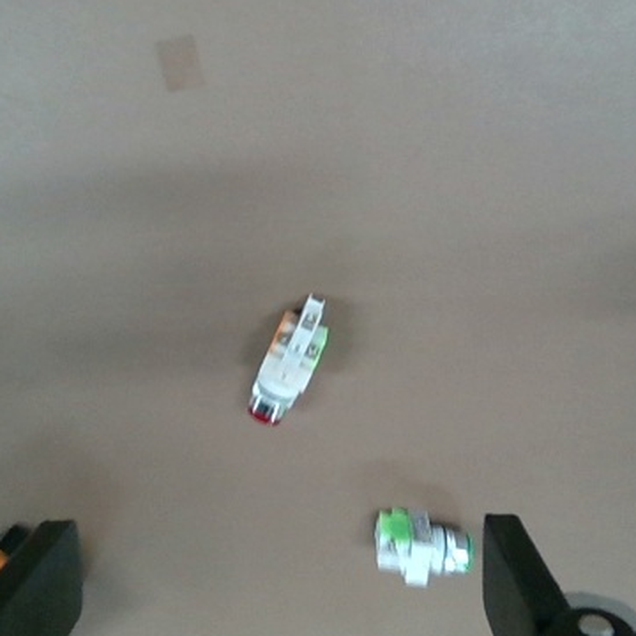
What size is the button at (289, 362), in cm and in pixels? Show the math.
Real size ≈ 8.5 cm
Edge pixels: (263, 422), (319, 298)
Size in the image = √((319 − 263)² + (422 − 298)²) = 136 px
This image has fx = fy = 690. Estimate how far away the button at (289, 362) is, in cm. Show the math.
Depth = focal length × real size ÷ size in the image = 690 × 8.5 ÷ 136 = 43.1 cm
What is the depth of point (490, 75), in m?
0.393
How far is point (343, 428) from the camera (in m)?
0.459
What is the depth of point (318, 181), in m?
0.414
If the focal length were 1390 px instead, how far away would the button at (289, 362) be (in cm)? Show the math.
Depth = focal length × real size ÷ size in the image = 1390 × 8.5 ÷ 136 = 86.9 cm
